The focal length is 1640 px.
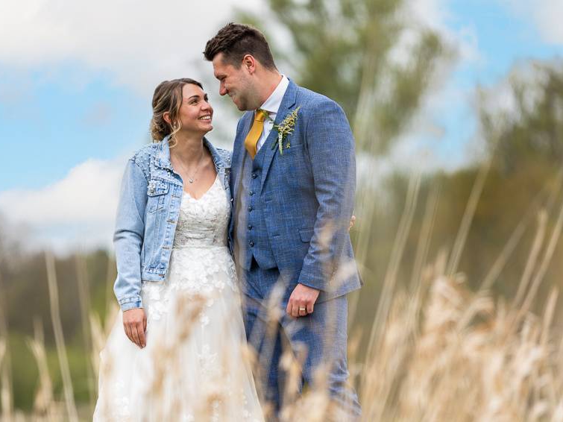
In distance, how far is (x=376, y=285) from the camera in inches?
563

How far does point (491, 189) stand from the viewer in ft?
53.0

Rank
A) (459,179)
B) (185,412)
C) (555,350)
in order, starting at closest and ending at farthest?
(185,412), (555,350), (459,179)

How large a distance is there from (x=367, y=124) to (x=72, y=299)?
21.5ft

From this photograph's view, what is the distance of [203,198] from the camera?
5.95 m

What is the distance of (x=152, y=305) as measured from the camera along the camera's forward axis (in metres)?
5.73

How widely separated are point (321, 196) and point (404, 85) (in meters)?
12.8

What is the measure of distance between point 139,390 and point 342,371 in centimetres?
69

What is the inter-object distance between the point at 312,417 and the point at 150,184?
10.1 ft

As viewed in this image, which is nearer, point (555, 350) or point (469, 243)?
point (555, 350)

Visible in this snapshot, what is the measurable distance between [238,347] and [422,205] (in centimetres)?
991

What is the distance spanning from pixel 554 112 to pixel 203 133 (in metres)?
10.4

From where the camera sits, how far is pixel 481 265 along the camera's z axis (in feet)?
49.2

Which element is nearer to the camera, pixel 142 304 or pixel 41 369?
pixel 41 369

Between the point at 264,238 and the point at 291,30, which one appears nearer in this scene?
the point at 264,238

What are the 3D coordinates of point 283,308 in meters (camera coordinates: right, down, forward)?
(0.01, 0.34, 5.74)

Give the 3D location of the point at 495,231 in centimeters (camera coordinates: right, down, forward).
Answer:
(206, 20, 1583)

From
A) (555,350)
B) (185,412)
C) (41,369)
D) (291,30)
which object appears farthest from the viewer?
(291,30)

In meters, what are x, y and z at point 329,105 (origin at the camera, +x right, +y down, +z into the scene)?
(0.17, -0.37, 5.73)

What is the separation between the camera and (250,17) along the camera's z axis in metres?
21.2

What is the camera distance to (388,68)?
1834 cm

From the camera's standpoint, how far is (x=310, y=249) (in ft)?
18.2

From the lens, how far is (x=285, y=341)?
228 inches
